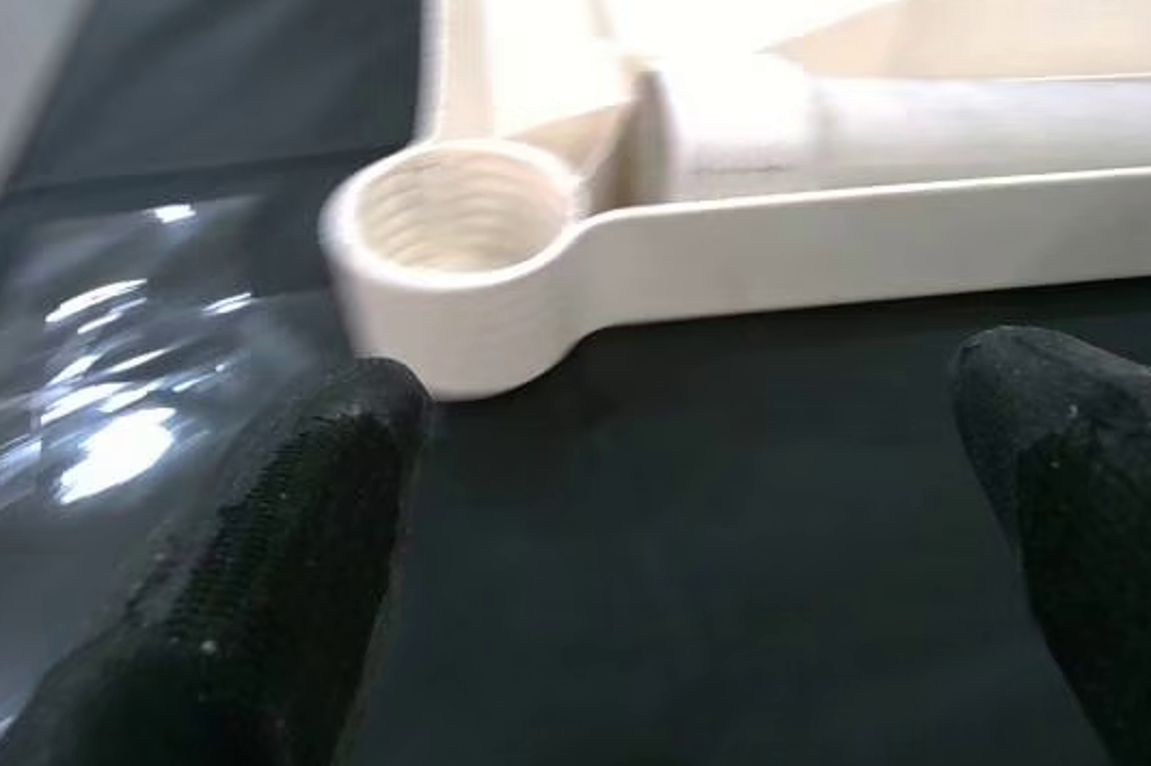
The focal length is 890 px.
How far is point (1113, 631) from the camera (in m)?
0.072
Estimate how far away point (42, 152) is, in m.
0.284
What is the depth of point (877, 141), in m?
0.213
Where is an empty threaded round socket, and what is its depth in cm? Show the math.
Pixel: (458, 216)
Edges: (454, 141), (454, 393)
Size in pixels = 393 - 141 = 252 px
Physical size ≈ 5.8 cm
Distance = focal length * physical size / size in pixels = 890 * 5.8 / 252 = 20.5 cm
